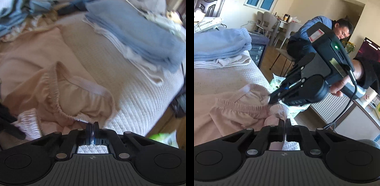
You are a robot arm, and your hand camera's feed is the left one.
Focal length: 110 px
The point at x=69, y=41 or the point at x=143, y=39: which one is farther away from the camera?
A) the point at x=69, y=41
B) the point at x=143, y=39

A) the point at x=69, y=41

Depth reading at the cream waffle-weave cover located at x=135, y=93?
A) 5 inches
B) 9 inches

B) 9 inches

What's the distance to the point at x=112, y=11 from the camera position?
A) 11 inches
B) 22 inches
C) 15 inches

A) 11 inches

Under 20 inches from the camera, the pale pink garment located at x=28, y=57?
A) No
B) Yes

B) Yes

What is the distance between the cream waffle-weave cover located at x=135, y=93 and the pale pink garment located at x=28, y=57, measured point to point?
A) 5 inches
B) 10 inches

B) 10 inches

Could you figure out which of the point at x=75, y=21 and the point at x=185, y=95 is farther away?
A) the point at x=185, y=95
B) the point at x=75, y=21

A) the point at x=185, y=95

